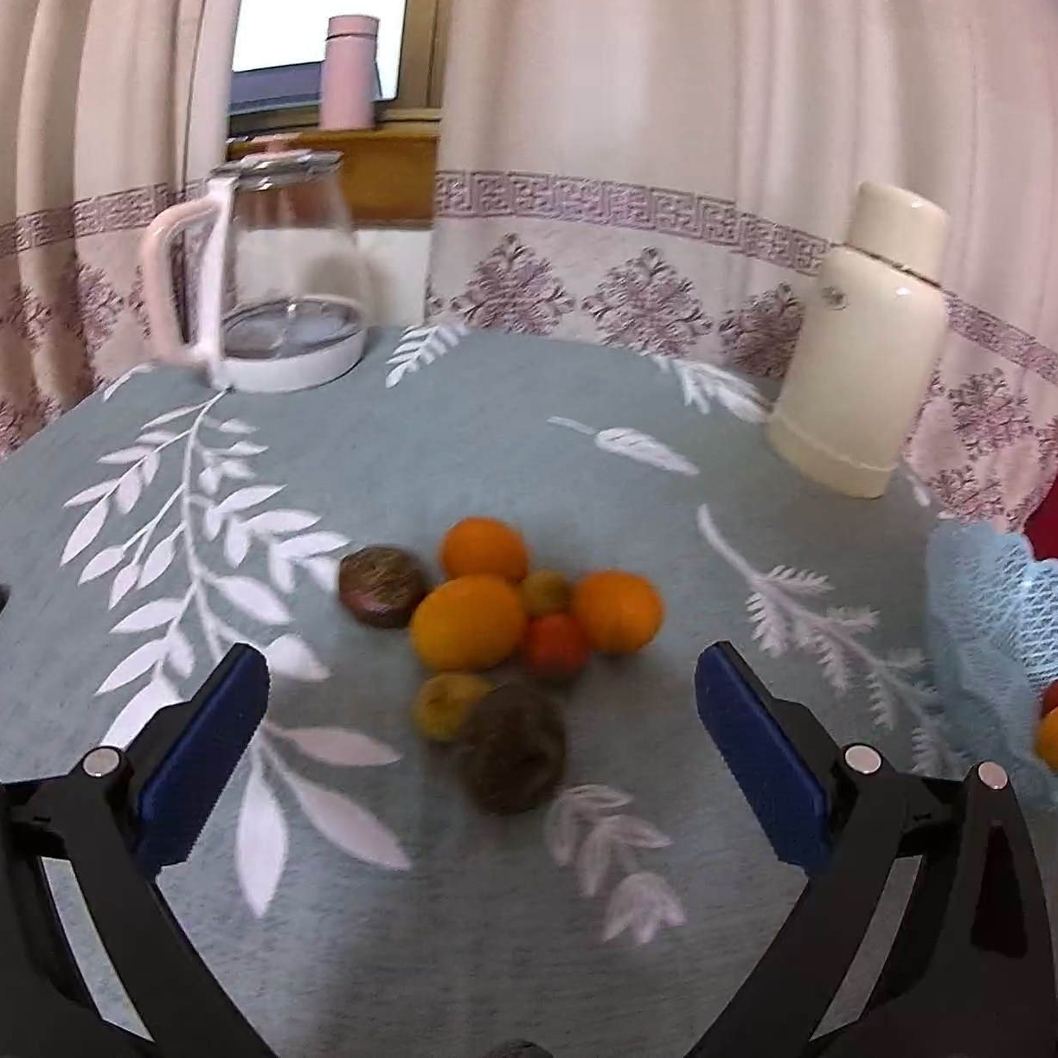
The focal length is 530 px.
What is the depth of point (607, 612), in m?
0.207
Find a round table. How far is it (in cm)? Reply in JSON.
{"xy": [395, 452], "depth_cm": 33.4}
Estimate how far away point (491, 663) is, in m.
0.200
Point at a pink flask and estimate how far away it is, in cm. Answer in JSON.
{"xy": [349, 73], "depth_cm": 45.7}
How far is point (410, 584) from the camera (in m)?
0.223
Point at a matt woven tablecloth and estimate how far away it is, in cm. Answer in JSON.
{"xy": [483, 452], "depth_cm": 34.1}
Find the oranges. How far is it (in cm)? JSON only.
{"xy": [473, 616], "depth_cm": 19.7}
